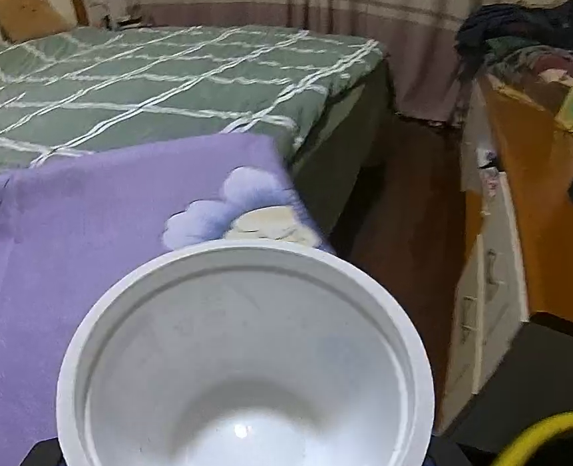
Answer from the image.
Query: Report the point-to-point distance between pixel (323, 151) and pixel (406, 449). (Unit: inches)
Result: roughly 37.7 inches
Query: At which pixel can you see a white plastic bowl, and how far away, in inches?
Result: (245, 411), 5.0 inches
